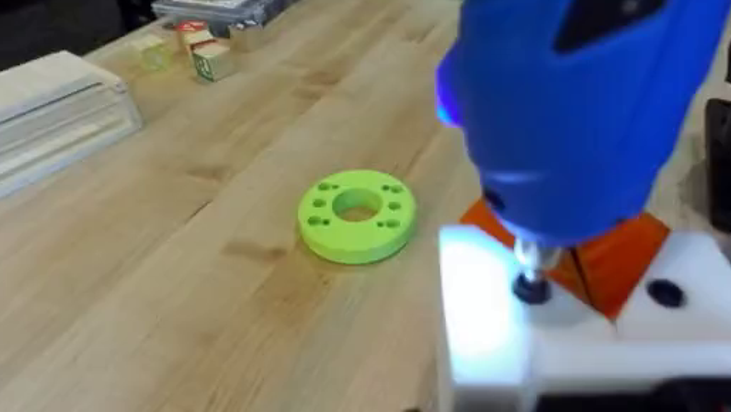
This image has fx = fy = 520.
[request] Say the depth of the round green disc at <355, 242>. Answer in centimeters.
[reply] 36
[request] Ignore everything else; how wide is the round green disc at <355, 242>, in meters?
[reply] 0.09
